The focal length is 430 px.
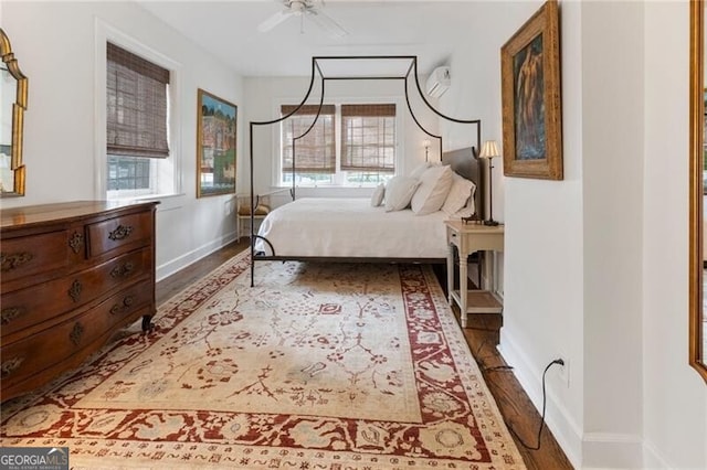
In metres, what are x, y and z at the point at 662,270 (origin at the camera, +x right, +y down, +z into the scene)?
(1.01, 0.12, 1.41)

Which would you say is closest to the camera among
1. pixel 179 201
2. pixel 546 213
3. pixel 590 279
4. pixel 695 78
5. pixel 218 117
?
pixel 695 78

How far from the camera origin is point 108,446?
5.54ft

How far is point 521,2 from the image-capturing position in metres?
2.54

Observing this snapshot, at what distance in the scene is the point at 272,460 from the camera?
1.60 meters

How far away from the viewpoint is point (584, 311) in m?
1.54

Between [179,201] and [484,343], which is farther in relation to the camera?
[179,201]

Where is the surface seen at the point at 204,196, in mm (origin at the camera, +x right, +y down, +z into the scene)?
(-1931, -495, 5586)

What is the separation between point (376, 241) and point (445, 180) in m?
0.87

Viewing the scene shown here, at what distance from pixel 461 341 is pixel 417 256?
1.27m

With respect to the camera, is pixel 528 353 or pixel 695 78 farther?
pixel 528 353

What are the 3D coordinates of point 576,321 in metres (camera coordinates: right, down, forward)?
(0.83, 0.32, 1.60)

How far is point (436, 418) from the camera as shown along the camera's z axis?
188 cm

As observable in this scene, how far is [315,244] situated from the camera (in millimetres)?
4090

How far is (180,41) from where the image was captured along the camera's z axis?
15.6 ft

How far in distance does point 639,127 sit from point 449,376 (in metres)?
1.46

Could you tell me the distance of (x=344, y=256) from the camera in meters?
4.05

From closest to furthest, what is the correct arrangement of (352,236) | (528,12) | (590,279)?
1. (590,279)
2. (528,12)
3. (352,236)

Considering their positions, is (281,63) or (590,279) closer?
(590,279)

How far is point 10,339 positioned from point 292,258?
2.48m

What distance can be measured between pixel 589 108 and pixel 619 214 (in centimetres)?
39

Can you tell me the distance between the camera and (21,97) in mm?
2576

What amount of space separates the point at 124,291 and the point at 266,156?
4.88m
